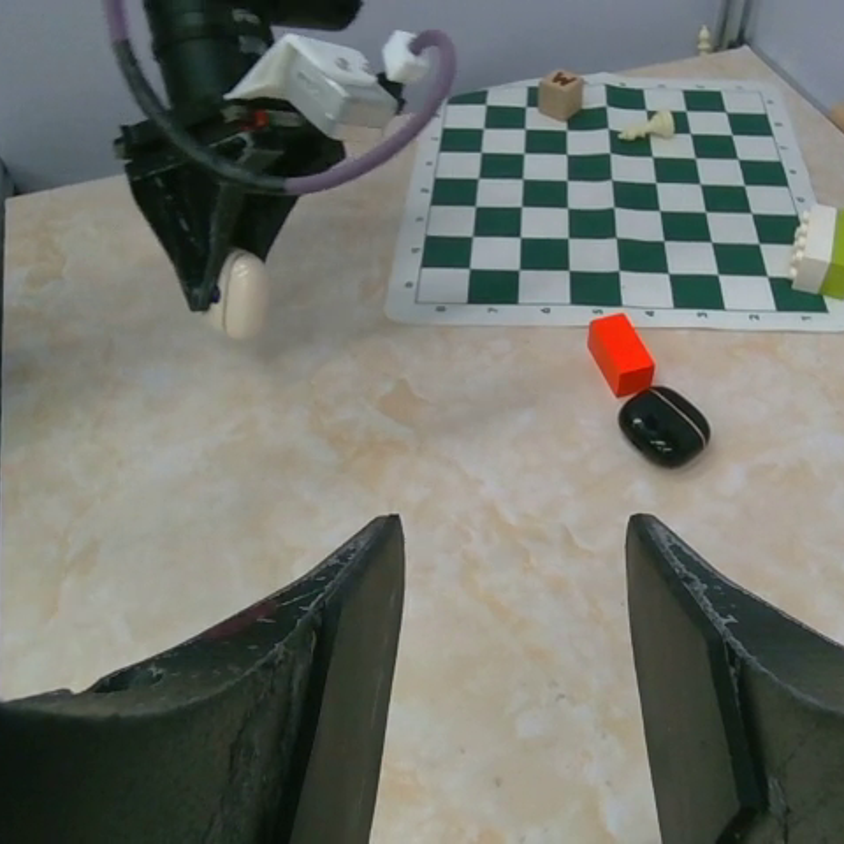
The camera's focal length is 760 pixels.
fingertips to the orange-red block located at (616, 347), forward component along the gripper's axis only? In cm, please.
27.5 centimetres

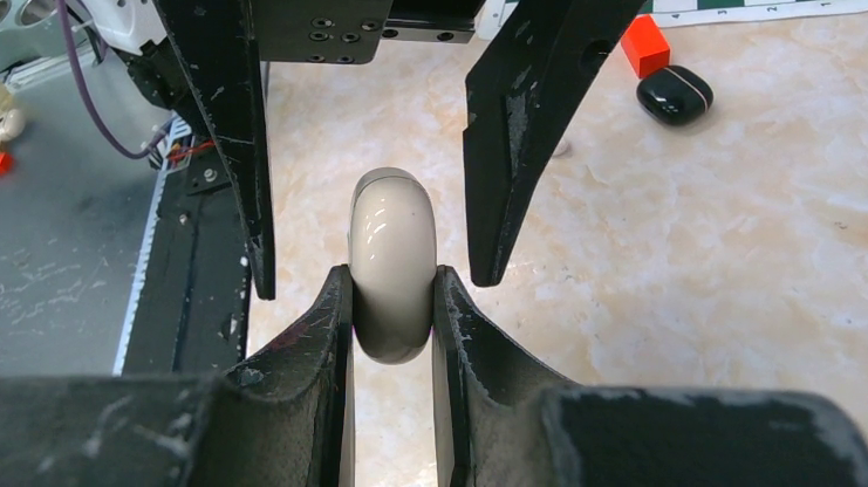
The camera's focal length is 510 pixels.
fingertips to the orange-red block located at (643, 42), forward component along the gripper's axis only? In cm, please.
30.2 centimetres

